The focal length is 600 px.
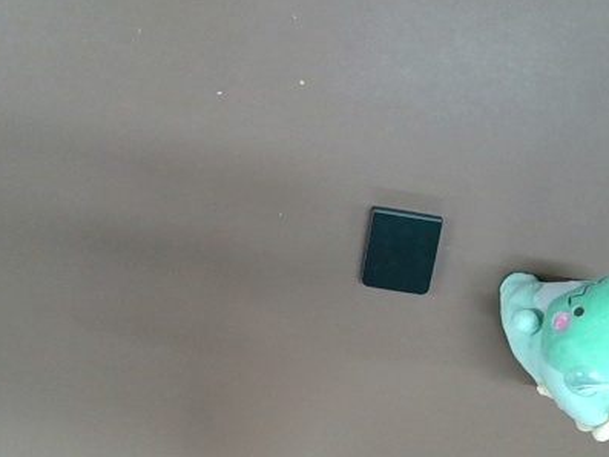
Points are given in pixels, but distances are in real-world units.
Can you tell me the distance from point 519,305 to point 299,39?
13.08 inches

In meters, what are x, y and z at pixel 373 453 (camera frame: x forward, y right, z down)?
(0.674, 0.080, 0.261)

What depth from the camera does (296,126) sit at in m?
0.606

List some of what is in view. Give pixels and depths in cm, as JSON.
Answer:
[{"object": "phone", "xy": [401, 250], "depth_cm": 61.4}, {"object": "plush", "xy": [592, 348], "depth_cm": 45.1}]

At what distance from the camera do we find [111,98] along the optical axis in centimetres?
61.7

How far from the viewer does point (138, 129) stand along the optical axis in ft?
2.037

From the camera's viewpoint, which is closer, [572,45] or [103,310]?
[572,45]

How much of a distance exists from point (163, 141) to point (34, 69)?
0.494ft

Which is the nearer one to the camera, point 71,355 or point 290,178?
point 290,178

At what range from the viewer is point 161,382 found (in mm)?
681

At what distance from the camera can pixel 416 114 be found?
592 mm

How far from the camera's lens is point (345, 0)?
57.6 centimetres

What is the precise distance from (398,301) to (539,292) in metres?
0.145

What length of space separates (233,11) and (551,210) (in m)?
0.371

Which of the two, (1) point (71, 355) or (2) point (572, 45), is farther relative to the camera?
(1) point (71, 355)

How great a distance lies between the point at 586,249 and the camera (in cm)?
60.3

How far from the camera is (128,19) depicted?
0.599 m

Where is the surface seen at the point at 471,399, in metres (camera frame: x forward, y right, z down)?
(0.649, 0.186, 0.191)
